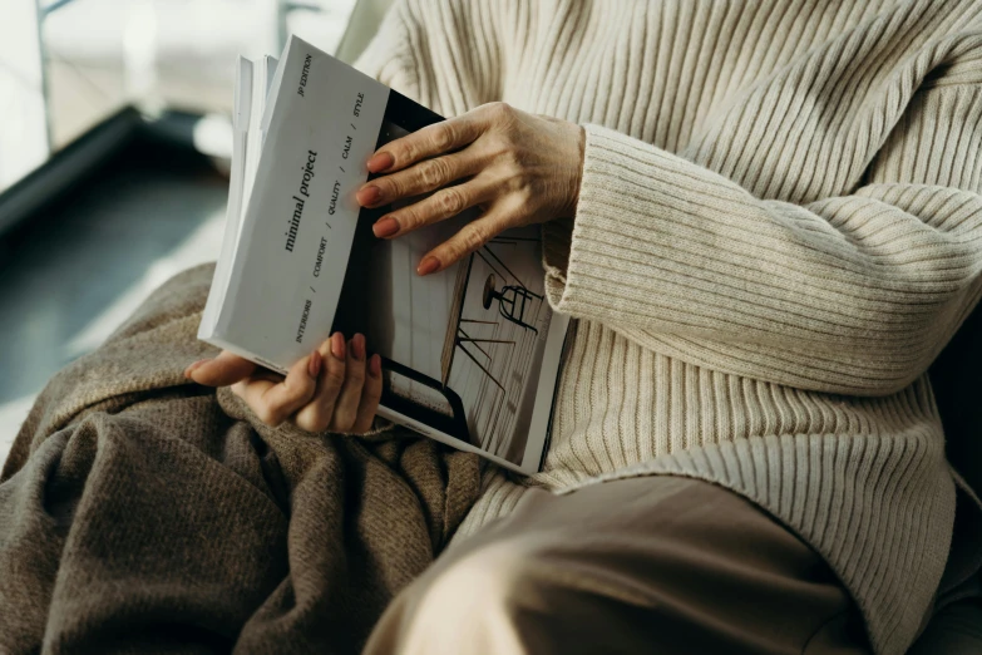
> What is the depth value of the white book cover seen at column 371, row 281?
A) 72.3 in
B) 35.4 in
B)
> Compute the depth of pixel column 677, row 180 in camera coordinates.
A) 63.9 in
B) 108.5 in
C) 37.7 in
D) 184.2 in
C)
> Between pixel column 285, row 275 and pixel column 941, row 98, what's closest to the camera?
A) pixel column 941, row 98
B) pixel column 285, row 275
B)
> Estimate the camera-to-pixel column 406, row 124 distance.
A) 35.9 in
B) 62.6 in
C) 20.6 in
A)
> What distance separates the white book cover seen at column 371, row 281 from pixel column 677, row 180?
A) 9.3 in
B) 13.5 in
A)
